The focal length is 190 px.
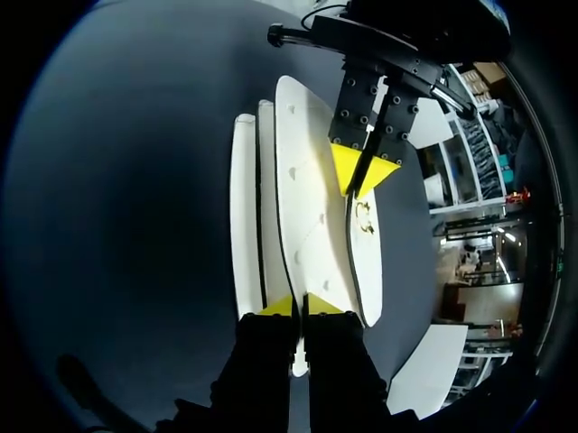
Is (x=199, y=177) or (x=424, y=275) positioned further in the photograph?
(x=424, y=275)

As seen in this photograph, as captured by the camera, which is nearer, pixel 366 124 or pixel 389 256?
pixel 366 124

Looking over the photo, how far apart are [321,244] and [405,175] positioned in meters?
0.373

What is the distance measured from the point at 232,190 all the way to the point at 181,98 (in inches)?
4.03

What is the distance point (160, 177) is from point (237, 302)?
11.1 centimetres

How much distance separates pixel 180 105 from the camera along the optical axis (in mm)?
118

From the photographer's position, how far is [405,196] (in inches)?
14.40

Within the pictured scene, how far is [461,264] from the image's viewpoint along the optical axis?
2.635 meters

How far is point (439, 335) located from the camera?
38.4 cm

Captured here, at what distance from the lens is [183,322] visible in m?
0.106

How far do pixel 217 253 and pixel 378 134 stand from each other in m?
0.143

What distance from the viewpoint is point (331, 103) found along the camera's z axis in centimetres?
24.7

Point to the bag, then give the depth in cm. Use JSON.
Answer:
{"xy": [302, 180], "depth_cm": 12.4}

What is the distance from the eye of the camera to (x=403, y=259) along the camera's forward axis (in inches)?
12.60

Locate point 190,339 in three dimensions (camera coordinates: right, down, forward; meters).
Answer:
(-0.080, 0.085, 0.105)

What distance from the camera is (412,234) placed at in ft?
1.193

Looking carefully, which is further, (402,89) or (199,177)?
(199,177)

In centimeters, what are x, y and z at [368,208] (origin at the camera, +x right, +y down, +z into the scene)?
(6.6, -1.4, 17.1)
